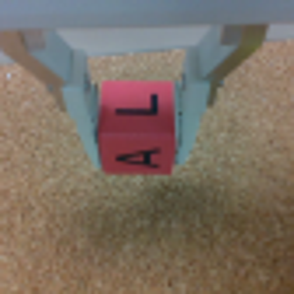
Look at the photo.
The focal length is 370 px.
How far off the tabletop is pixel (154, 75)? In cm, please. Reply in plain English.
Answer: Its height is 0.0 cm.
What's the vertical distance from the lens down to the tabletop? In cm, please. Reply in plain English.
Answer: The camera is at 20.2 cm.
